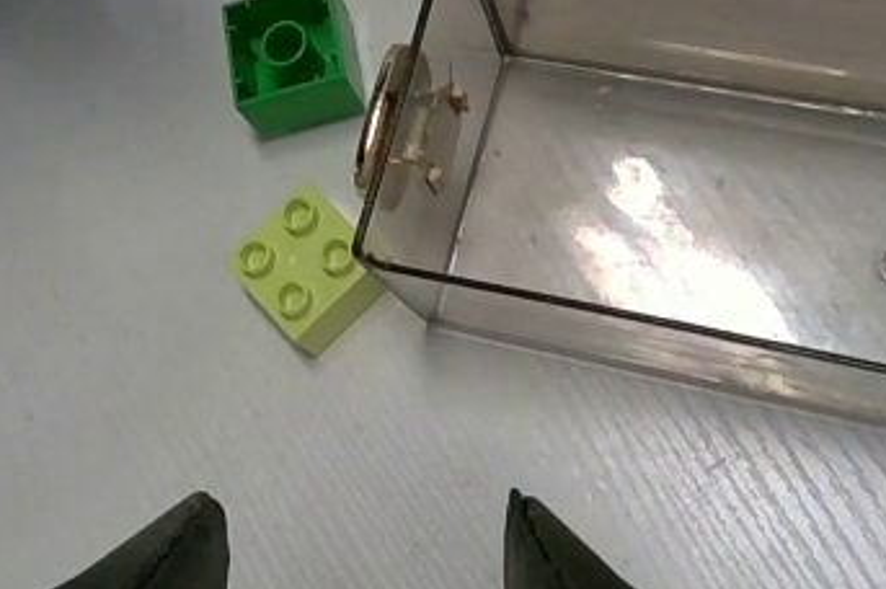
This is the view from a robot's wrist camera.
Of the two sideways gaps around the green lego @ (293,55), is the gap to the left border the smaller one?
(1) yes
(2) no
1
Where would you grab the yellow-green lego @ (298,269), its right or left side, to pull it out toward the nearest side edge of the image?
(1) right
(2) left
2
